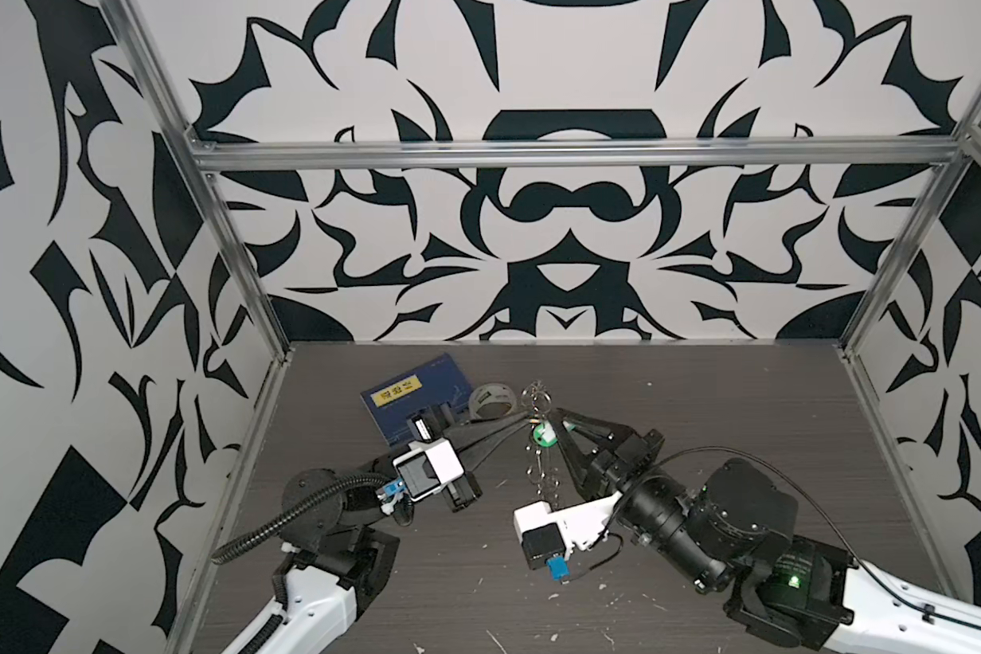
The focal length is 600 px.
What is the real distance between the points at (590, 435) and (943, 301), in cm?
78.8
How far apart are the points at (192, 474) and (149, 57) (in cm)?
60.4
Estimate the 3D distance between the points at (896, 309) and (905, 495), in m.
0.350
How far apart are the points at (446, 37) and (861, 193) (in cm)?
72.0
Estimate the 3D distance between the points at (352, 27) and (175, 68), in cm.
27.0
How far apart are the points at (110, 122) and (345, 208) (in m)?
0.334
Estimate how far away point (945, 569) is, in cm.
97.6
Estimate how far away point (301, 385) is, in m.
1.199
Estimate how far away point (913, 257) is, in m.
1.082
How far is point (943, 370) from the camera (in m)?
1.004
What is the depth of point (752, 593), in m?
0.469
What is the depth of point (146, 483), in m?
0.867
